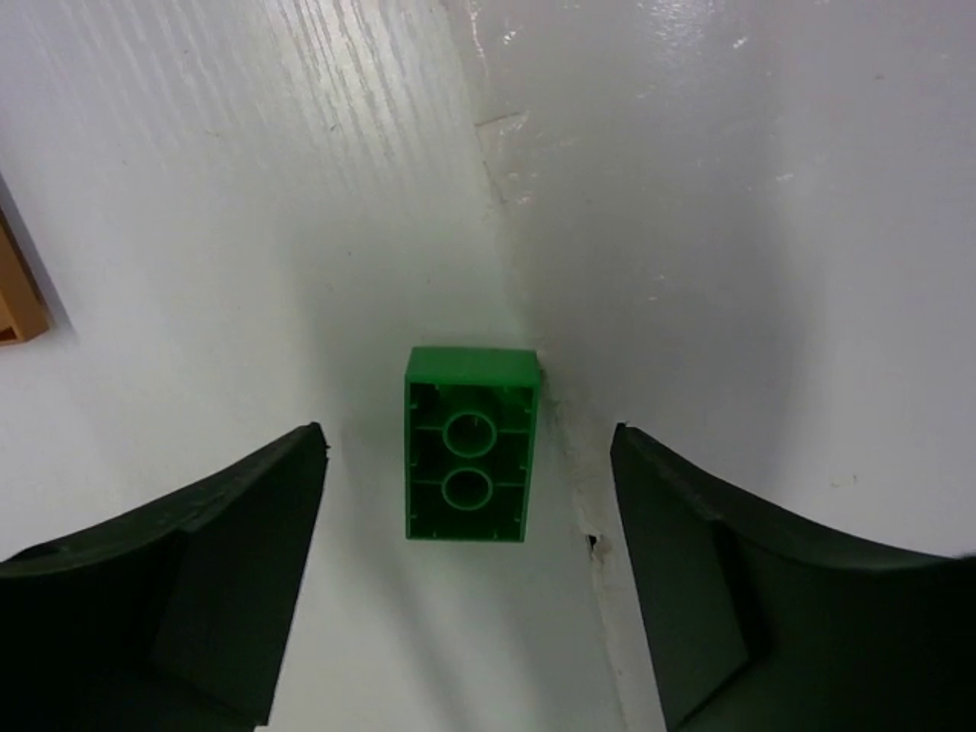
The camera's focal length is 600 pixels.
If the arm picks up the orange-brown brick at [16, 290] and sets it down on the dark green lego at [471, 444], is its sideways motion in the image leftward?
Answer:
no
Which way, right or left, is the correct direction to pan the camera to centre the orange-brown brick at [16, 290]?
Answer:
left
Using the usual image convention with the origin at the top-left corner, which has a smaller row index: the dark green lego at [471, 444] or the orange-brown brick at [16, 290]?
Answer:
the orange-brown brick
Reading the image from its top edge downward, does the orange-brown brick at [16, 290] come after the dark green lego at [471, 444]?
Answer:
no
